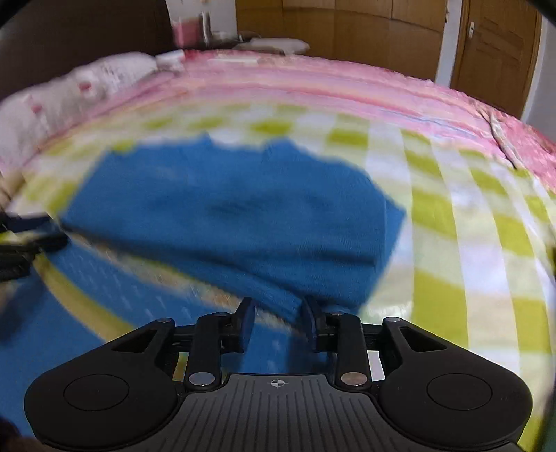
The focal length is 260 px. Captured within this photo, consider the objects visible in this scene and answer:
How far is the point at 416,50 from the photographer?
1378 millimetres

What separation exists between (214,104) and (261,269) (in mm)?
444

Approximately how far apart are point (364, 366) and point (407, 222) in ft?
0.641

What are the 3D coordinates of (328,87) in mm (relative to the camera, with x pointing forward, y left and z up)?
(549, -118, 372)

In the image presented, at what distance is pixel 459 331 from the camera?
0.493 ft

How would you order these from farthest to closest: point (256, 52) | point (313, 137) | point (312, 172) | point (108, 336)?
point (256, 52) > point (313, 137) > point (312, 172) > point (108, 336)

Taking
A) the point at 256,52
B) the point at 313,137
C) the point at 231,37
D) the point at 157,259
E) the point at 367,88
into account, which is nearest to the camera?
the point at 157,259

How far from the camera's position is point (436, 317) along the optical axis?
0.521 ft

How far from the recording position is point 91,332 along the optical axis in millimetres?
146

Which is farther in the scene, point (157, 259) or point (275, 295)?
point (157, 259)

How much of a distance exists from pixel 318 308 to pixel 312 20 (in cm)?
221.3

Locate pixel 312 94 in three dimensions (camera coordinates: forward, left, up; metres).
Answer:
(0.499, -0.072, 0.315)

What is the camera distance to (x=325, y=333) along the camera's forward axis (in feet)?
0.300

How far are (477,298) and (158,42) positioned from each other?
156.4 cm

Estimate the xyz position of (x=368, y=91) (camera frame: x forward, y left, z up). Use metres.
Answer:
(0.544, -0.222, 0.369)

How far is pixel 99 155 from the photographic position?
327 mm

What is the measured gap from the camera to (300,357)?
14.3 cm

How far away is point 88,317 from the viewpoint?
153 millimetres

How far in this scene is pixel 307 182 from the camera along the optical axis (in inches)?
9.66

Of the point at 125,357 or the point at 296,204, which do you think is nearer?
the point at 125,357

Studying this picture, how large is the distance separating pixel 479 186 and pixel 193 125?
0.446 metres

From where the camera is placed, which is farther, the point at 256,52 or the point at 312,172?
the point at 256,52

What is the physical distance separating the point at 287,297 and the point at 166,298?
0.085 meters
